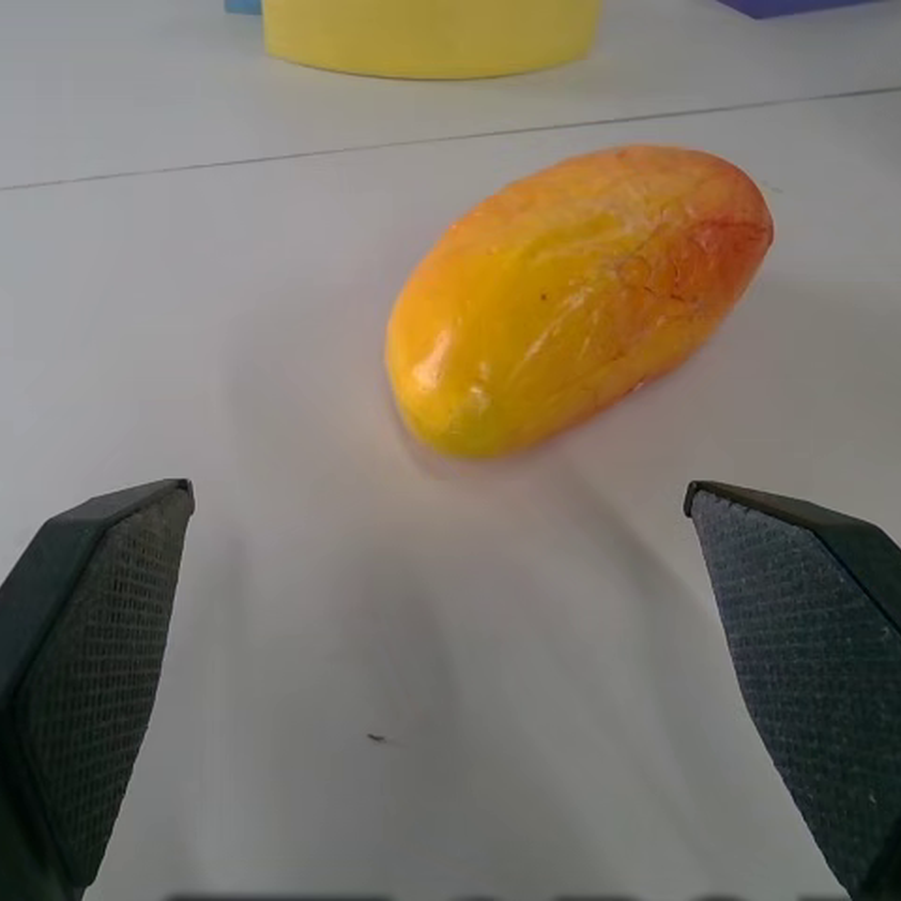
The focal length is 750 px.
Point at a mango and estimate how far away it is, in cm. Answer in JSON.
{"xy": [582, 297], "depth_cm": 13.4}
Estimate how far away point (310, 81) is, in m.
0.291
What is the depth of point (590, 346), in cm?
13.6
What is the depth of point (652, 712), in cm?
11.7
